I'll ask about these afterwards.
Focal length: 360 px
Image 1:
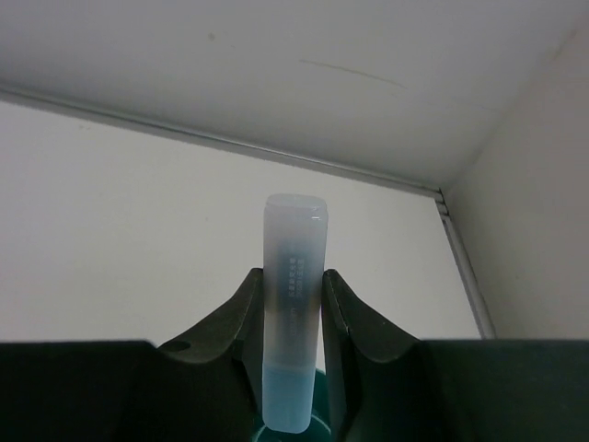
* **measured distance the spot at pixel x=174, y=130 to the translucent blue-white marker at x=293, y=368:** 532 mm
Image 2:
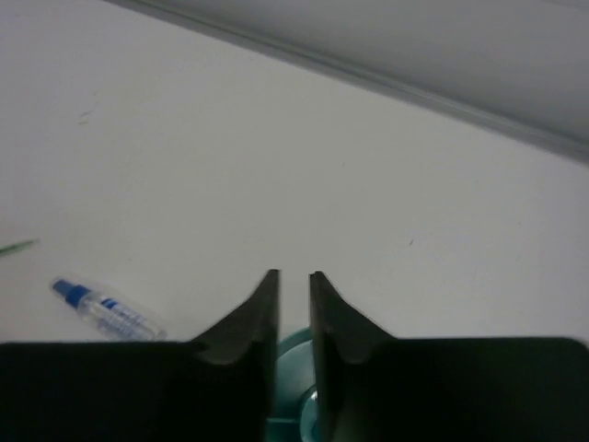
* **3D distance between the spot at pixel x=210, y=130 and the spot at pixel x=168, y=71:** 134 mm
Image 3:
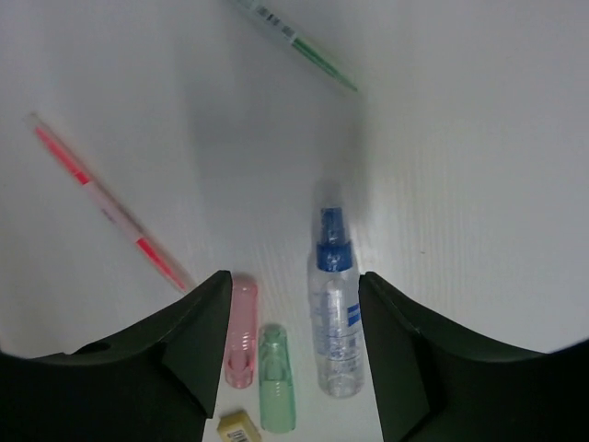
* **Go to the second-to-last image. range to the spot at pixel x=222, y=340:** 78 mm
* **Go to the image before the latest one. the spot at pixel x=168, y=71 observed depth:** 542 mm
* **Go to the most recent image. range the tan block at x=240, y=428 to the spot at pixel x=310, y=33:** 278 mm
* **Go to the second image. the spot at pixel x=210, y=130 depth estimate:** 496 mm
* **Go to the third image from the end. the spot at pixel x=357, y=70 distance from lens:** 559 mm
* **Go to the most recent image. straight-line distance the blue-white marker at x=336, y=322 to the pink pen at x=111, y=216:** 164 mm
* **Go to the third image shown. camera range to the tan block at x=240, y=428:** 273 mm
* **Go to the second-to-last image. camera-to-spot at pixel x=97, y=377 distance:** 32 mm
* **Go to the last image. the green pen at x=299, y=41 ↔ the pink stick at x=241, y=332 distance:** 190 mm
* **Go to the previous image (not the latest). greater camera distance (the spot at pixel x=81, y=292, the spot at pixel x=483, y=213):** the spot at pixel x=483, y=213
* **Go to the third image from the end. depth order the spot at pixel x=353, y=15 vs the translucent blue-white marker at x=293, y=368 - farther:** the spot at pixel x=353, y=15
